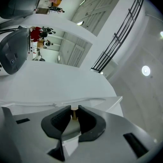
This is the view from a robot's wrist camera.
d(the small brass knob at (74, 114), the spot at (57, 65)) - 1.1 m
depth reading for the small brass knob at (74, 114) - 0.1 m
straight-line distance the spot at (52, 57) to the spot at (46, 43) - 2.0 m
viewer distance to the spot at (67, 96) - 0.6 m
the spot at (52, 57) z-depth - 4.8 m
